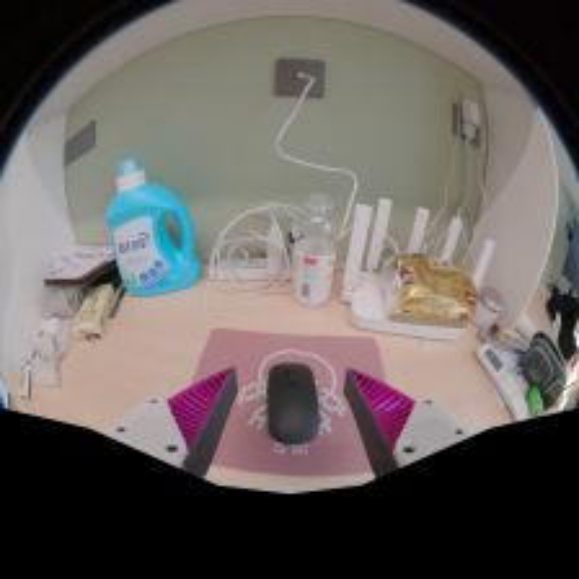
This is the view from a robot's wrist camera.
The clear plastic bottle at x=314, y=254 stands 17.9 cm high.
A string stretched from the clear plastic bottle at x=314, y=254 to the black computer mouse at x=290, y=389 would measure 19.4 cm.
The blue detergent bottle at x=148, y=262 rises 25.7 cm from the table.
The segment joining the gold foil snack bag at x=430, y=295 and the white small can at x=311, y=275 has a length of 19.3 cm.
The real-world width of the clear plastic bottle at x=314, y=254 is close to 6.3 cm.
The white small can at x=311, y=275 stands 9.6 cm high.
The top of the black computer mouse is 4.0 cm above the table.
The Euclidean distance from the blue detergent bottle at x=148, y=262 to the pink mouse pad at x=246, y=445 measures 34.8 cm.
